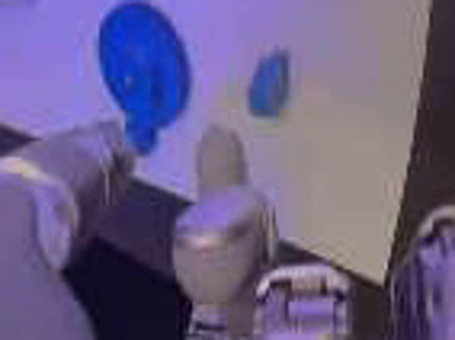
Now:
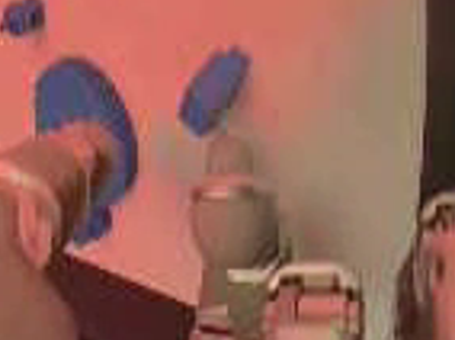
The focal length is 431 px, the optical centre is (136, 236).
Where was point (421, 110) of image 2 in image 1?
[422, 88]
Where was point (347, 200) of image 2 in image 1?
[362, 145]
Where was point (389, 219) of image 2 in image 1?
[392, 163]
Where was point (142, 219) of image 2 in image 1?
[189, 144]
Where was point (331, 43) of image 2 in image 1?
[362, 30]
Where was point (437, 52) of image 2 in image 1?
[438, 50]
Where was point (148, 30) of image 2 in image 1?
out of view
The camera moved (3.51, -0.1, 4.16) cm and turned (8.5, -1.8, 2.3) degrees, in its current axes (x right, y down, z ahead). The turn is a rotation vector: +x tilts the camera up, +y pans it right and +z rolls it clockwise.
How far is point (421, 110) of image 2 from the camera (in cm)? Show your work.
Match in image 1: (422, 88)
Lens distortion: too large to triangulate
Depth by eye ≈ 10.6 cm
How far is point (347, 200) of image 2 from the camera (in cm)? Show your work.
Match in image 1: (362, 145)
Lens distortion: too large to triangulate
Depth by eye ≈ 13.6 cm
